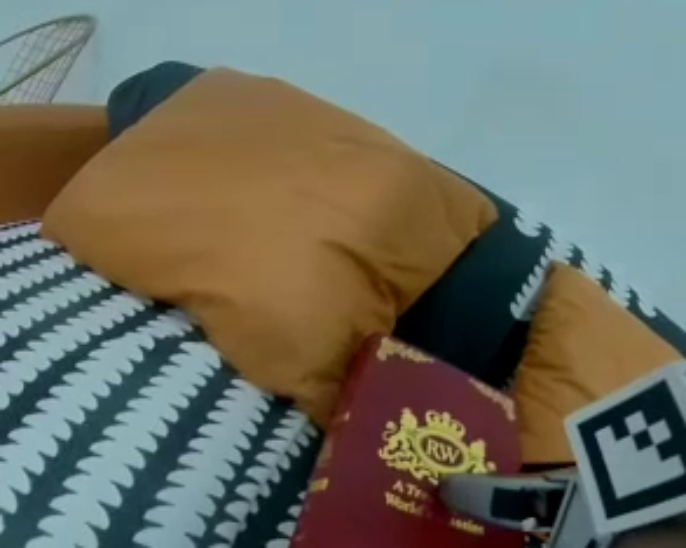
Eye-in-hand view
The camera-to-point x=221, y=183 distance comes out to 386 millimetres.
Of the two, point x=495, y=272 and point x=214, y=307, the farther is point x=495, y=272.
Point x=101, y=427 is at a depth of 236 millimetres.
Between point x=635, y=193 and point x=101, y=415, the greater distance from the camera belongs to point x=635, y=193.
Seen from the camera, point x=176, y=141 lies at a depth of 439 millimetres.
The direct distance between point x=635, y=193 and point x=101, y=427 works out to 775 millimetres.
